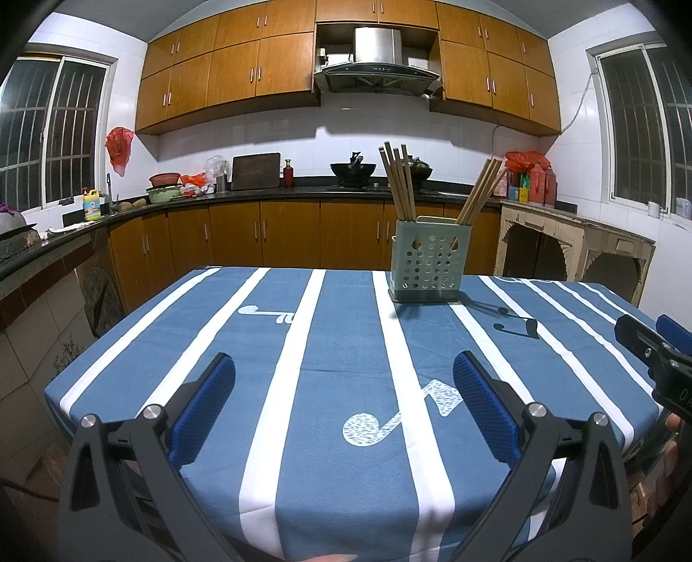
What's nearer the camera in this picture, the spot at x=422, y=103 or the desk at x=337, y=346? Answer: the desk at x=337, y=346
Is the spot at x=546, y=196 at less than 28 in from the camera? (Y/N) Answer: N
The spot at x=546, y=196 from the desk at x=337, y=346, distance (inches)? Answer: 87.5 in
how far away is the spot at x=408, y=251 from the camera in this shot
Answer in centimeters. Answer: 42.6 cm
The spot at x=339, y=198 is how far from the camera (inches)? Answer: 60.3 in
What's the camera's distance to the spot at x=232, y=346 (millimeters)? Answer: 322 mm
